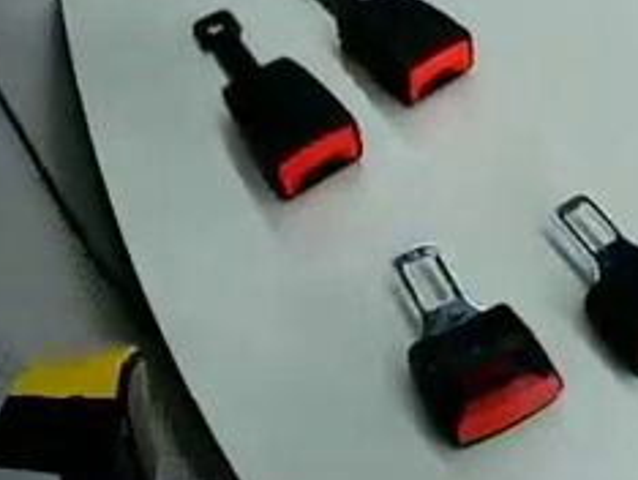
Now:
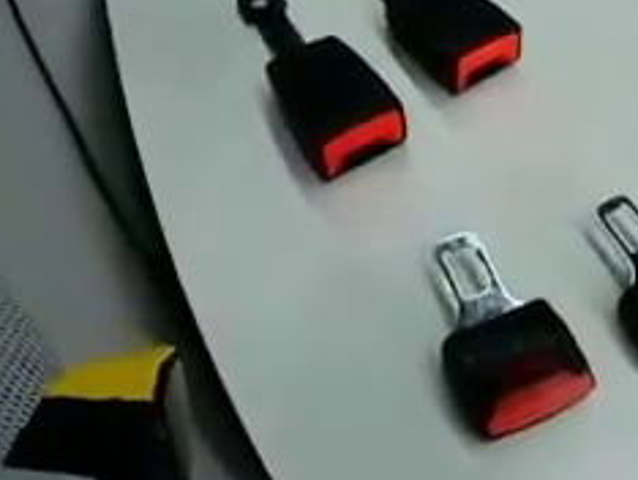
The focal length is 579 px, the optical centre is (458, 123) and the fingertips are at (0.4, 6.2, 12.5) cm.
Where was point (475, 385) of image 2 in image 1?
[442, 393]
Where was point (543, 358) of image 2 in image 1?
[509, 362]
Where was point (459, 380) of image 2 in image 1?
[427, 389]
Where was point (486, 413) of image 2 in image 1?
[455, 420]
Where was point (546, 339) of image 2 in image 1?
[511, 343]
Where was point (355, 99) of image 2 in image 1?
[311, 117]
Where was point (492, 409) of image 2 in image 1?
[461, 415]
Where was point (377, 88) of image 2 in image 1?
[331, 105]
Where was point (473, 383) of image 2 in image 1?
[440, 390]
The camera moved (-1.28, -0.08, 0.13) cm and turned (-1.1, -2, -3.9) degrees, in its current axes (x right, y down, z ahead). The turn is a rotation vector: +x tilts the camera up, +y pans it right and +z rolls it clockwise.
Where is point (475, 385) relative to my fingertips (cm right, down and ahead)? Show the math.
In image 1: (442, 393)
Lens distortion: too large to triangulate
Estimated depth ≈ 20.8 cm
Right of the camera ≈ 0.7 cm
Down from the camera ≈ 10.2 cm
Offset = (right, down, depth) − fingertips = (0.7, 10.2, 20.8) − (0.4, 6.2, 12.5) = (0.3, 4.0, 8.3) cm
If I closed now, would that point be between the fingertips? no
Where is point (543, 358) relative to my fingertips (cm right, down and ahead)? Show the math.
In image 1: (509, 362)
Lens distortion: too large to triangulate
Estimated depth ≈ 21.3 cm
Right of the camera ≈ 3.4 cm
Down from the camera ≈ 9.2 cm
Offset = (right, down, depth) − fingertips = (3.4, 9.2, 21.3) − (0.4, 6.2, 12.5) = (3.0, 3.0, 8.8) cm
If I closed now, would that point be between the fingertips? no
